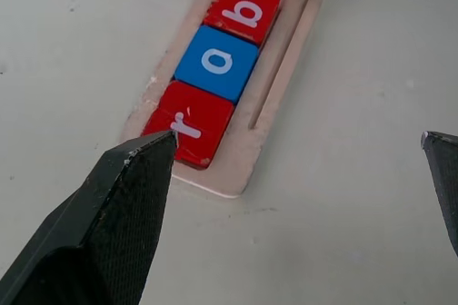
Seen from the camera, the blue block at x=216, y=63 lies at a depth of 16.5 cm.
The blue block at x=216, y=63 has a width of 3.1 cm.
